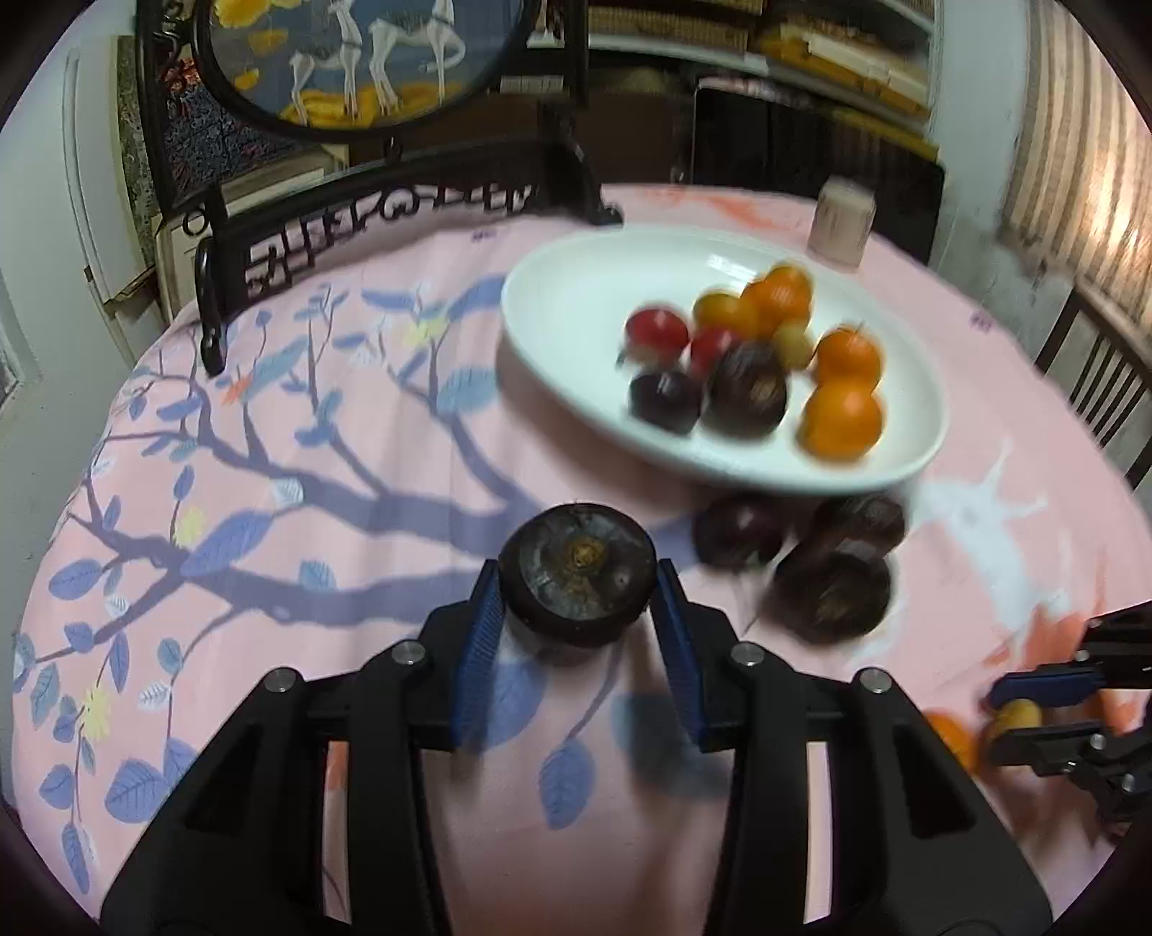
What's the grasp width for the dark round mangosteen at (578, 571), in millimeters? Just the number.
40

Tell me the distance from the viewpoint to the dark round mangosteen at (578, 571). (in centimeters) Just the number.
10.9

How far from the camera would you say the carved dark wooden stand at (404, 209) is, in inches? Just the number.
13.1

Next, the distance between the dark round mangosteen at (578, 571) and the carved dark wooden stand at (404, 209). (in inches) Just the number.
14.6

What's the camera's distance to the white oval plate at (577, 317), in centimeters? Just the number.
24.6

